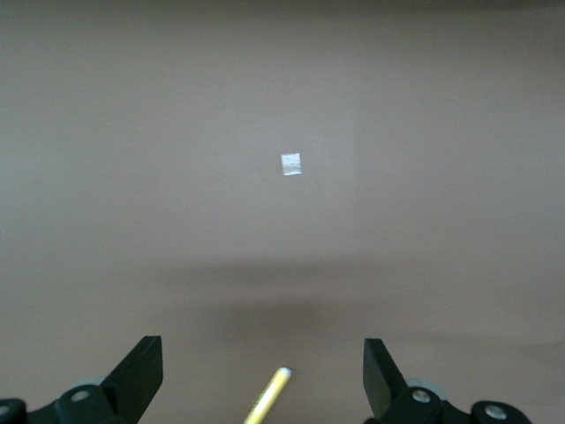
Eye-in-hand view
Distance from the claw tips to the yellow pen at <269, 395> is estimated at 0.38 m.
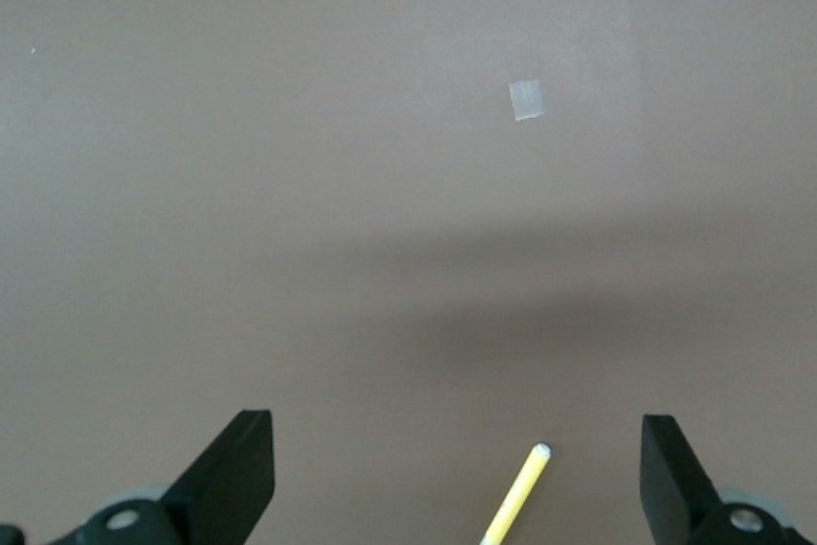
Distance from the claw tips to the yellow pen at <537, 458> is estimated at 0.40 m.
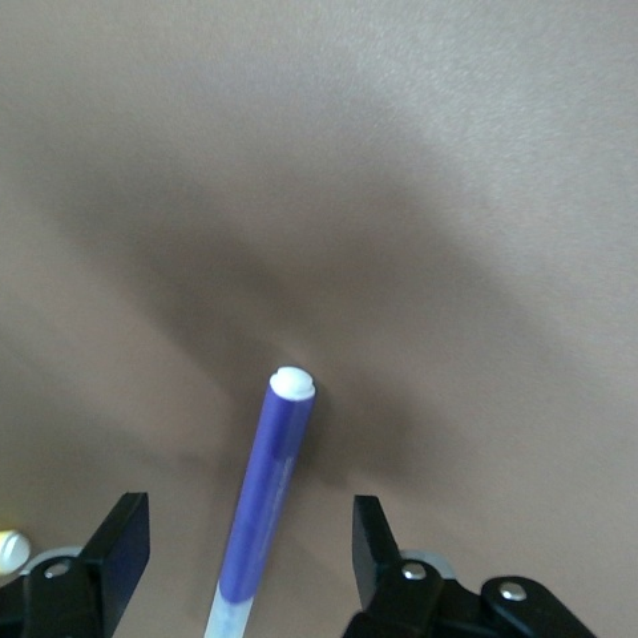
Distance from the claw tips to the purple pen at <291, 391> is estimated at 0.04 m.
